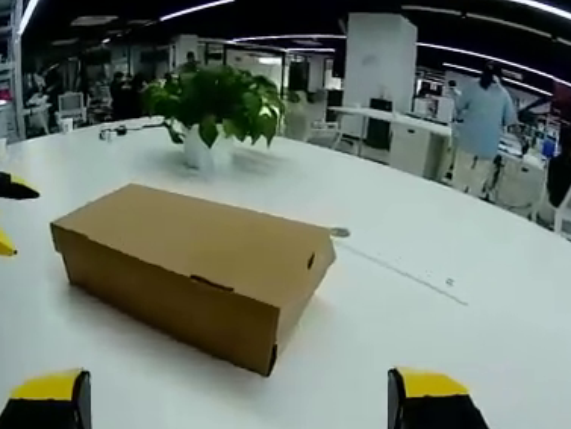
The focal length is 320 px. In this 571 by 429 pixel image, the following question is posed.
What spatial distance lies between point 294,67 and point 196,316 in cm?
628.0

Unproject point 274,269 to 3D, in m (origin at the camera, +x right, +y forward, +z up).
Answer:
(-0.009, 0.274, -0.047)

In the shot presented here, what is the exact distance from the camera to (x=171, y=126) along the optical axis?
0.882 m

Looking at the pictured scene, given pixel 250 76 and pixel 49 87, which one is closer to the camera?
pixel 250 76

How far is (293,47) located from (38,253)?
6463 millimetres

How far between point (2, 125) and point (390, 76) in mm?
5631

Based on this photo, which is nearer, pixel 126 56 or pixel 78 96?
pixel 78 96

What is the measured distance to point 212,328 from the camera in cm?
26.5

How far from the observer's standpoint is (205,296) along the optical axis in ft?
0.823

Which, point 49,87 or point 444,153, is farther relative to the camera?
point 49,87

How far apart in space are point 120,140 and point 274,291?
119.2 cm

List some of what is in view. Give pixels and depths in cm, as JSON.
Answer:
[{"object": "box", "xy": [191, 272], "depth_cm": 25.6}, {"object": "table", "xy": [480, 344], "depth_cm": 32.1}]

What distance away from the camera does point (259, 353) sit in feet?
0.844

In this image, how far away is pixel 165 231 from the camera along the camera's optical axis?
0.316 metres

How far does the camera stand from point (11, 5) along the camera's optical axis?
1391mm

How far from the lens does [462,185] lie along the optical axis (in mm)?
2481

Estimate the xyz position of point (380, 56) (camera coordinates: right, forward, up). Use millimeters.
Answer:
(1811, 5128, 2846)

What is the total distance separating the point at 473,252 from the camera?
0.542 m
